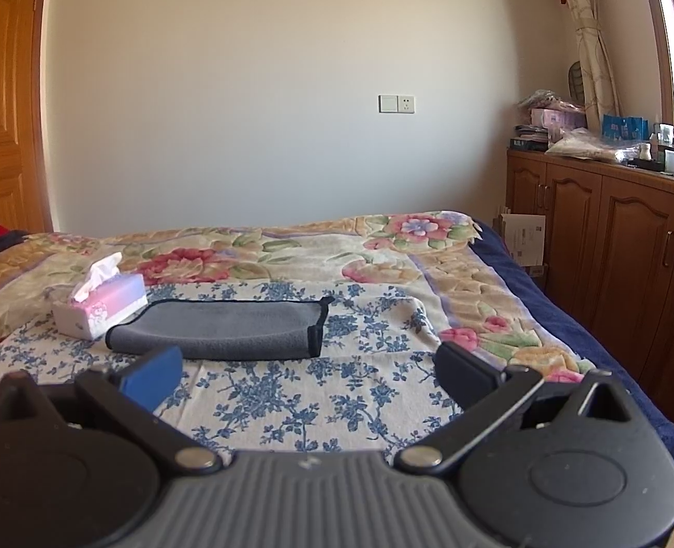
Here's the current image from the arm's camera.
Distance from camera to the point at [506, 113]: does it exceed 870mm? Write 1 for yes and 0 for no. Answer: 1
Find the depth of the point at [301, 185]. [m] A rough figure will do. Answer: 1.75m.
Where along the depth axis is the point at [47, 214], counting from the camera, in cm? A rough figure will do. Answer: 165cm.
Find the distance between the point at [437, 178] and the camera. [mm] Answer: 1756mm.
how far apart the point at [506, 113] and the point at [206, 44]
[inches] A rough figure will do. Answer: 59in.
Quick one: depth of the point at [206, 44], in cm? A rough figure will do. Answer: 149cm.
